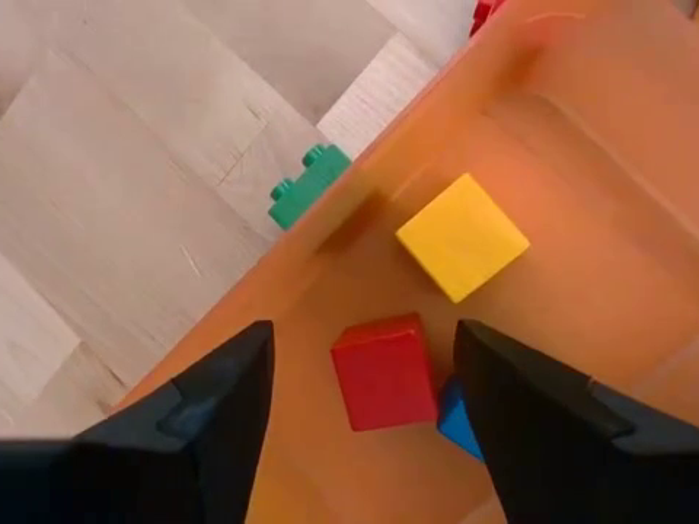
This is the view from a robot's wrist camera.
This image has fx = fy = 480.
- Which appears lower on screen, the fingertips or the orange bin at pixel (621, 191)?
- the fingertips
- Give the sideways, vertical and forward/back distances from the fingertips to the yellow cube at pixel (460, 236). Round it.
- 3 centimetres right; 1 centimetre up; 4 centimetres forward
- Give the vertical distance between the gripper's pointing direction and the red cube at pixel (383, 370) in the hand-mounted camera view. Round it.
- 3 centimetres down
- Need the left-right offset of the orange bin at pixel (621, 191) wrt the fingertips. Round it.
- 9 centimetres right
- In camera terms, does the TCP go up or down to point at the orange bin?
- up
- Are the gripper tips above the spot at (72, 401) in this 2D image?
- yes
